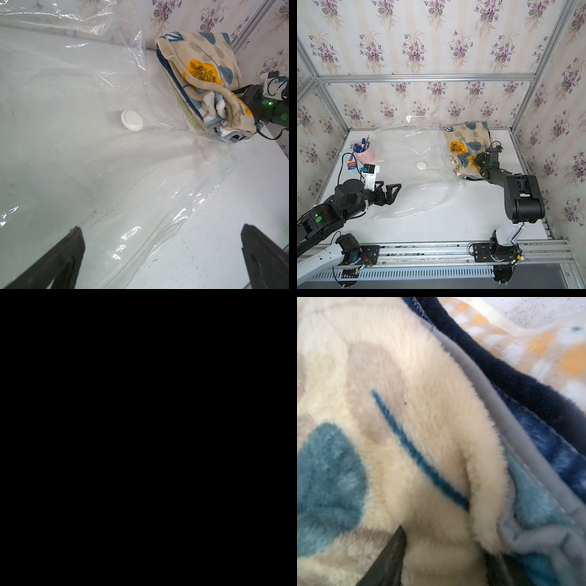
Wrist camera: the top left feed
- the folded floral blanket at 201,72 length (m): 0.356
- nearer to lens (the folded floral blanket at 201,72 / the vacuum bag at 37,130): vacuum bag
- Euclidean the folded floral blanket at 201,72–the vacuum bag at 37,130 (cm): 42.5
